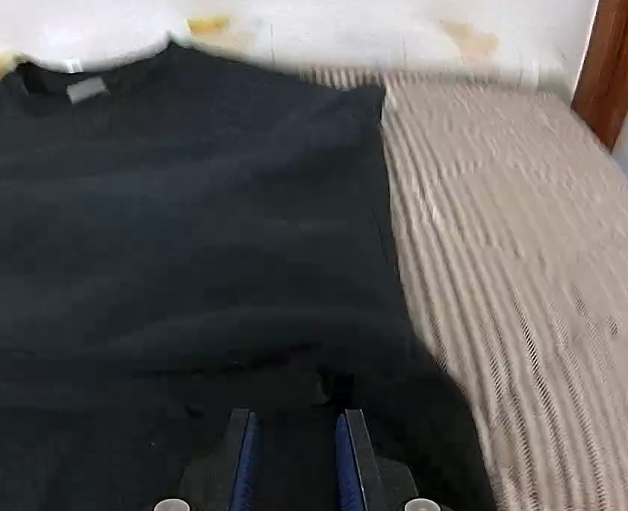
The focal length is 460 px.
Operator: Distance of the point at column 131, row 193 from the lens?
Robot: 240 millimetres.
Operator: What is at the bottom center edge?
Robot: Gripper fingers with blue pads
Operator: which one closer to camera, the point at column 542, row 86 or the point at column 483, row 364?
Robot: The point at column 483, row 364.
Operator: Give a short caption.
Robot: Black shirt laid on striped fabric
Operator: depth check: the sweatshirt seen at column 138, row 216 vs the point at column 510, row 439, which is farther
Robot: The sweatshirt seen at column 138, row 216.
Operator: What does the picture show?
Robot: A black shirt lies spread out on a beige striped fabric surface next to a stained white wall, with a gripper's two fingers in front.
